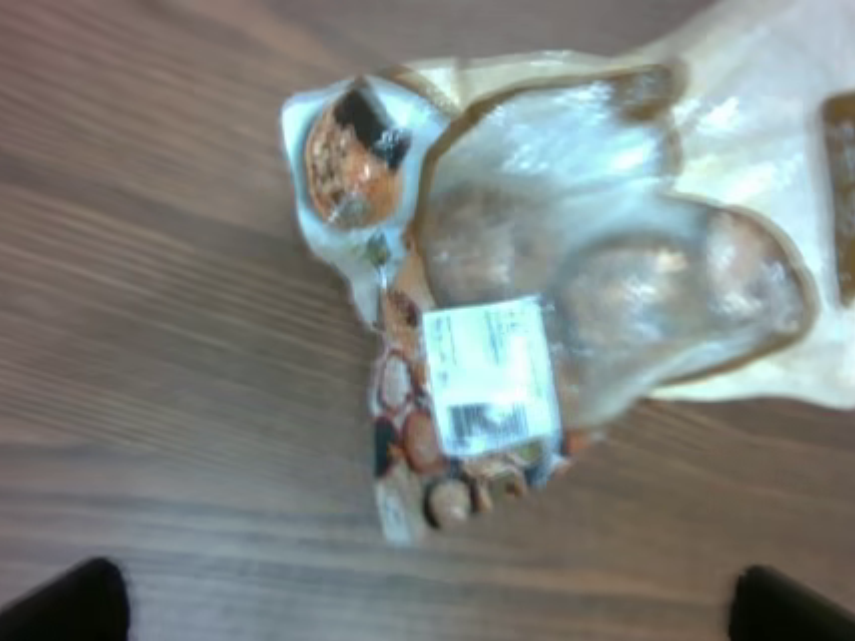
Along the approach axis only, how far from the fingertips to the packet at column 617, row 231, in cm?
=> around 13.4 cm
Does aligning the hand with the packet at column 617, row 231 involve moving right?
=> yes
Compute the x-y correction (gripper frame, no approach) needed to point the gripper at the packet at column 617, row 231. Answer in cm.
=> 5.4 cm right; 2.2 cm up
